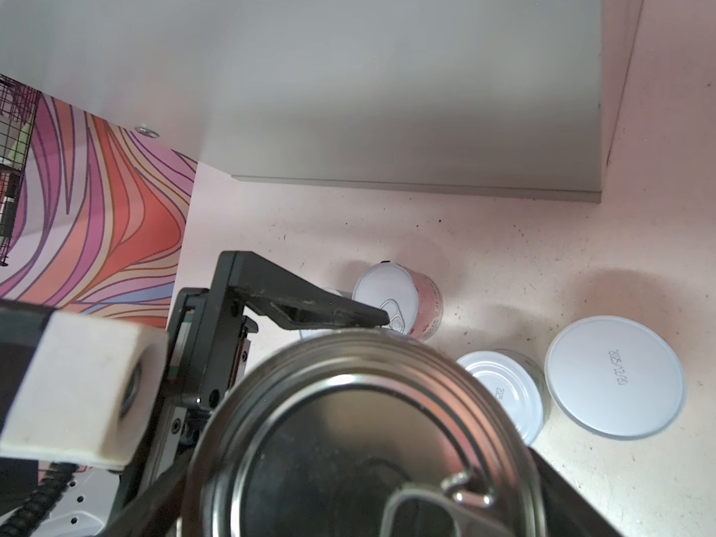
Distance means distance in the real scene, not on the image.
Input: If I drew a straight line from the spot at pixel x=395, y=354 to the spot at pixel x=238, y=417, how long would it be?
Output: approx. 4.1 cm
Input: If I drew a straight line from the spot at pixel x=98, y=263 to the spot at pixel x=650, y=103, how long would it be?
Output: approx. 82.6 cm
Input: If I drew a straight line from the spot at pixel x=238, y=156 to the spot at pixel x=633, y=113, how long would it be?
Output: approx. 42.6 cm
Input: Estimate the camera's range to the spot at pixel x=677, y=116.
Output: approx. 27.3 cm
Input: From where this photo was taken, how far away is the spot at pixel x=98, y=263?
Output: approx. 64.4 cm
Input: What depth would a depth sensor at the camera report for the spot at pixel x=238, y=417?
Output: approx. 8.4 cm
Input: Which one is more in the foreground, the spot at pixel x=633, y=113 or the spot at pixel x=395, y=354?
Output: the spot at pixel x=395, y=354
